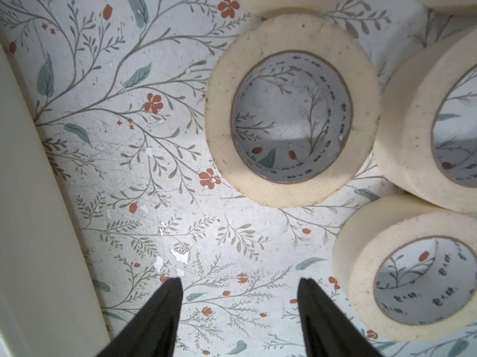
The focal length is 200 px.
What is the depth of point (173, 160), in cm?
18.2
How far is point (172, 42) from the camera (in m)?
0.158
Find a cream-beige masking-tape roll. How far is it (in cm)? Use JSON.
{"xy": [418, 262], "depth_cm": 20.1}
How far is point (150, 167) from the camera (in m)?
0.184
